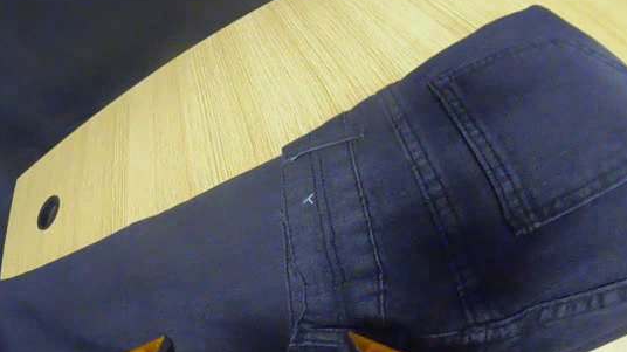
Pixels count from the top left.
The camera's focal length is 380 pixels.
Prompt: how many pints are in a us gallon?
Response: 8 pints

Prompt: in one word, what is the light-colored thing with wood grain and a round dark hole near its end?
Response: table

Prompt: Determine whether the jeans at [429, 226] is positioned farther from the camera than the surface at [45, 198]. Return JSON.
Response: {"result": false}

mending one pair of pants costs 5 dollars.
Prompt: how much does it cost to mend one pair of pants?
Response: it costs 5 dollars to mend one pair.

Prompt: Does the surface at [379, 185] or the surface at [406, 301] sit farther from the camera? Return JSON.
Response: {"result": "surface at [379, 185]"}

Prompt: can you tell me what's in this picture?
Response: a pair of dark blue jeans is lying on a light wooden table with a round hole near one end, and two orange gripper tips show at the bottom edge.

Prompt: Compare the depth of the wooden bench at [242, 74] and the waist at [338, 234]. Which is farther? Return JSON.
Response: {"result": "wooden bench"}

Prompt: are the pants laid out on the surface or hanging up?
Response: laid out on the surface

